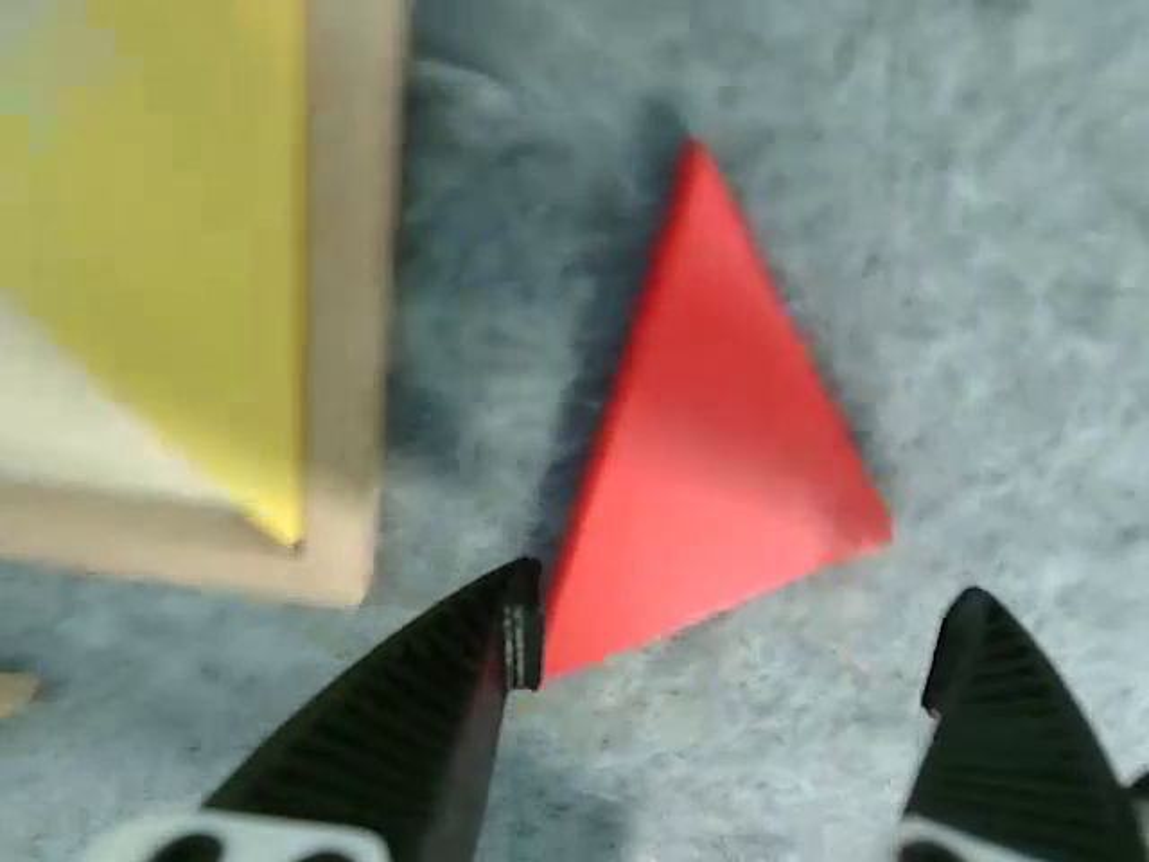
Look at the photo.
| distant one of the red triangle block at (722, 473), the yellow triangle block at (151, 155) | The red triangle block |
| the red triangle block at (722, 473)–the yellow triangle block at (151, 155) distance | 8.6 centimeters |
